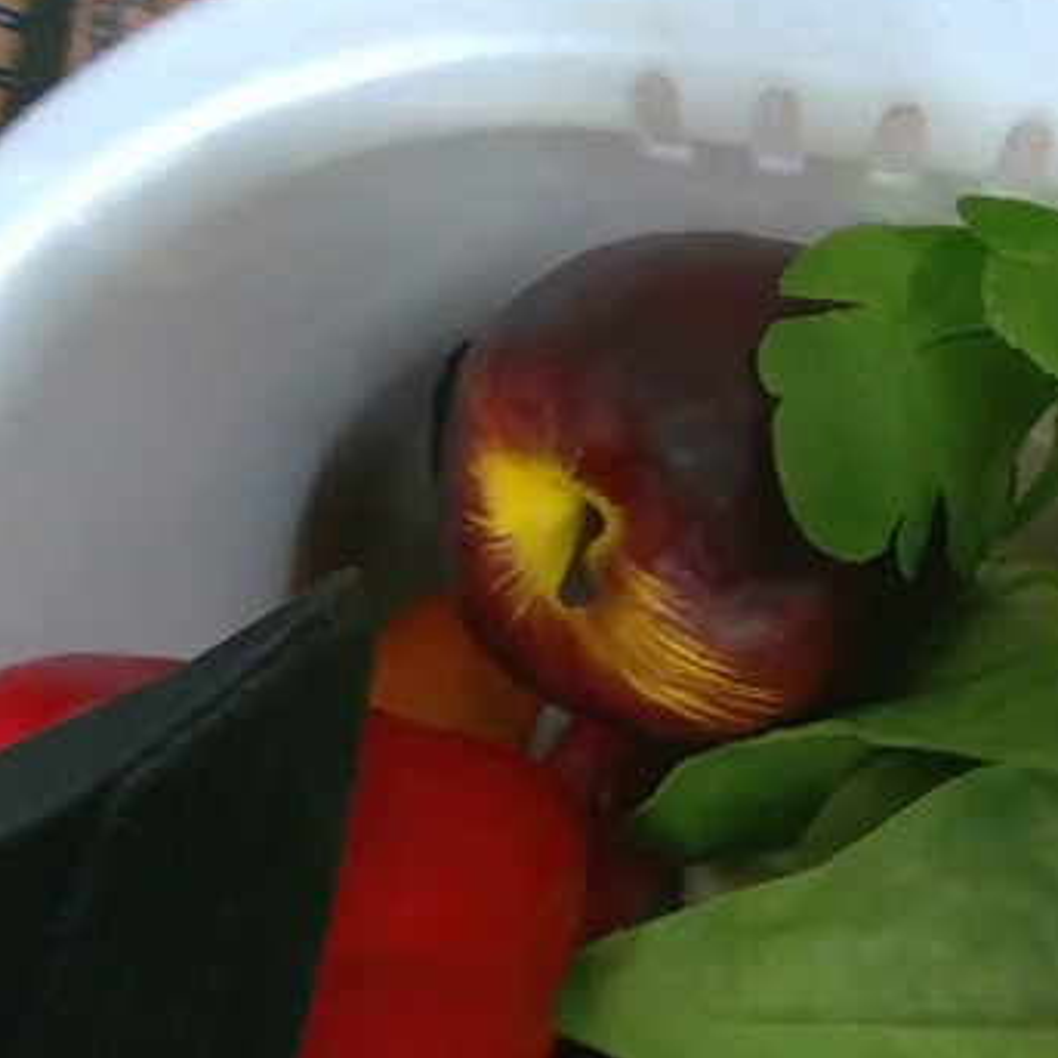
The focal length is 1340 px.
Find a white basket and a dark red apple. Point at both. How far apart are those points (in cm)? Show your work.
White basket: at (467, 97), depth ≈ 12.7 cm
Dark red apple: at (649, 593), depth ≈ 16.6 cm
Difference in the image plane ≈ 5.4 cm
Depth difference = 16.6 - 12.7 = 3.9 cm
Distance = sqrt(difference in the image plane^2 + depth difference^2) = sqrt(5.4^2 + 3.9^2) = 6.7 cm
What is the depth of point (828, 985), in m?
0.159
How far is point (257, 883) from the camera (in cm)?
11.0
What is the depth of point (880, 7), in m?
0.120
